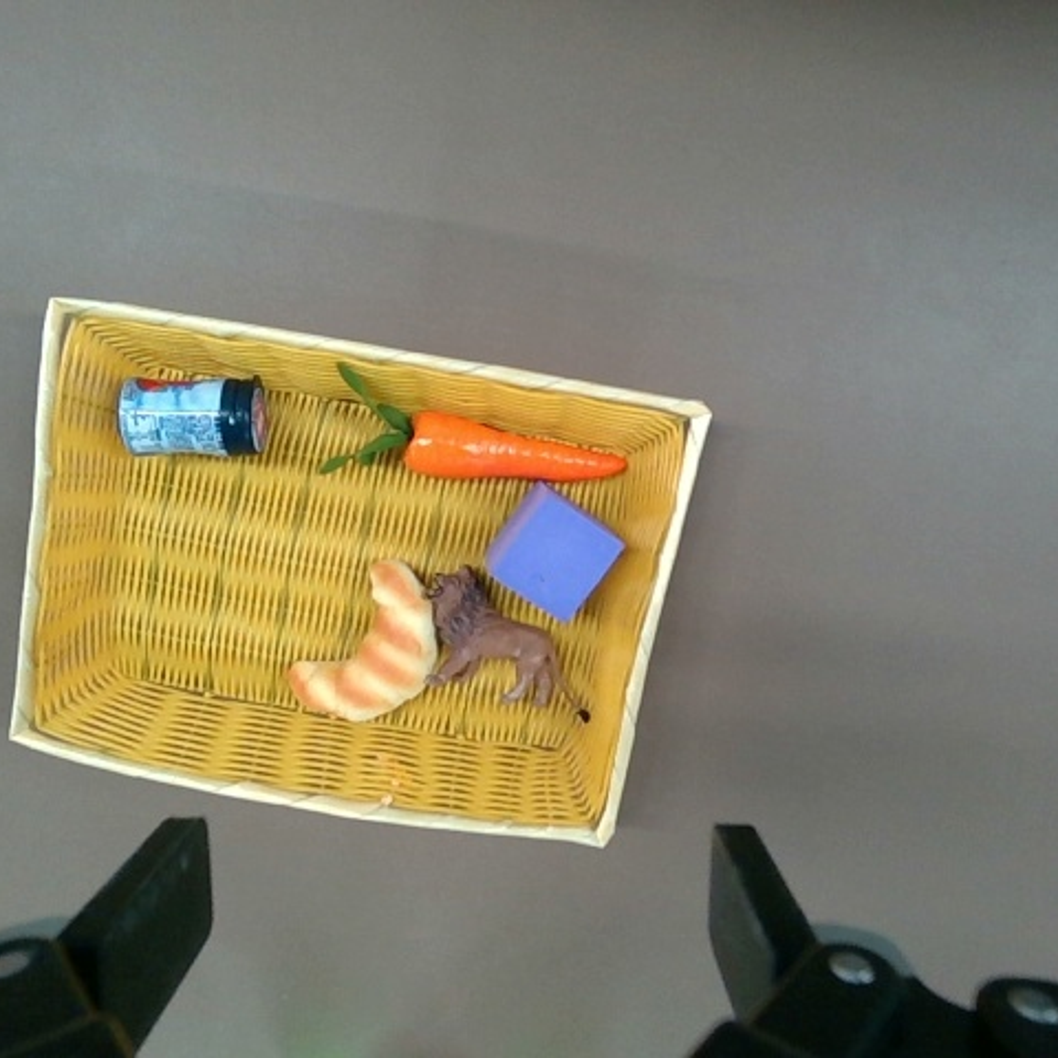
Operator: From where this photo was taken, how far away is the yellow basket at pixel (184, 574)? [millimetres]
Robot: 577
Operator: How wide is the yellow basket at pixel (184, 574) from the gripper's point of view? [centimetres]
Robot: 38.1
